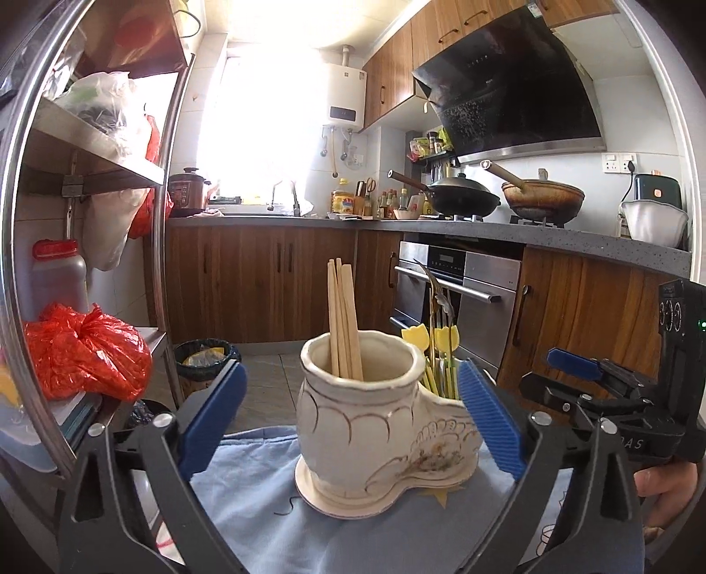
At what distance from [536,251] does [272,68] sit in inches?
88.76

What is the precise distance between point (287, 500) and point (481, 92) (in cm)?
149.9

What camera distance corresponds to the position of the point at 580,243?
1.263ft

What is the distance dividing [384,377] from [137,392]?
44.8 cm

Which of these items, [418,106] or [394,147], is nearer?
[418,106]

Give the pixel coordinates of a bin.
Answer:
(203, 362)

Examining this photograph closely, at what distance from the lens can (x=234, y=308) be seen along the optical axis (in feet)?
4.560

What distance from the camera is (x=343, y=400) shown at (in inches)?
5.90

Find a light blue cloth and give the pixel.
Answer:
[265, 521]

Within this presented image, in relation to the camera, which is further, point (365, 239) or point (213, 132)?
point (213, 132)

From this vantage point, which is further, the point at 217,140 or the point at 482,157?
the point at 217,140

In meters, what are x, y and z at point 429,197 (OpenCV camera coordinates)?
(0.351, -0.407, 1.115)

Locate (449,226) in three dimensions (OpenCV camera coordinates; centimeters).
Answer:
(30.3, -19.2, 77.0)

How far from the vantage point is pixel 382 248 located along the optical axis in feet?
4.117

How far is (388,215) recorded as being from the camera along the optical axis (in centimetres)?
174.7

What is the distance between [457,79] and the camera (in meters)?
0.965

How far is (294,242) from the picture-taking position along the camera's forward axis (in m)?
1.427

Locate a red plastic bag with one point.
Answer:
(84, 353)

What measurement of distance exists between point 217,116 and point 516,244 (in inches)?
82.72

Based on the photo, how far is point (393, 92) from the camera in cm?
137.3
